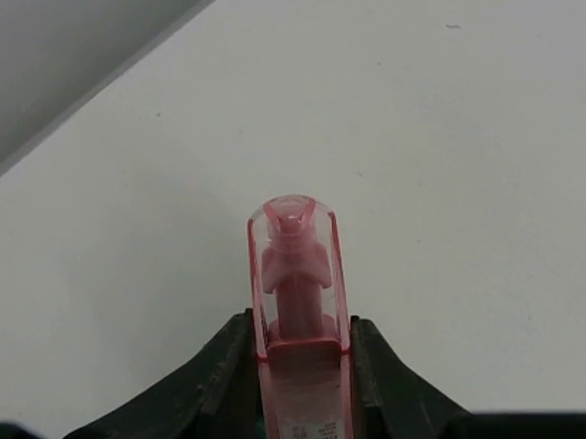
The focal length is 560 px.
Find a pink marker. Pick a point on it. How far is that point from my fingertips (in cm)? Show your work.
Where the fingertips would meet: pixel (304, 332), depth ≈ 14.9 cm
Pink marker: pixel (293, 250), depth ≈ 13.5 cm
Forward = object depth - fingertip depth = 13.5 - 14.9 = -1.4 cm
Right of the fingertips ≈ -0.2 cm
Down from the fingertips ≈ -2.1 cm
Straight-line distance = √(forward² + right² + down²) = √((-1.4)² + (-0.2)² + (-2.1)²) = 2.5 cm
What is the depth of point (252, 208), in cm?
31.3
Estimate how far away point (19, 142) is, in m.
0.439
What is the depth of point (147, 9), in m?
0.437
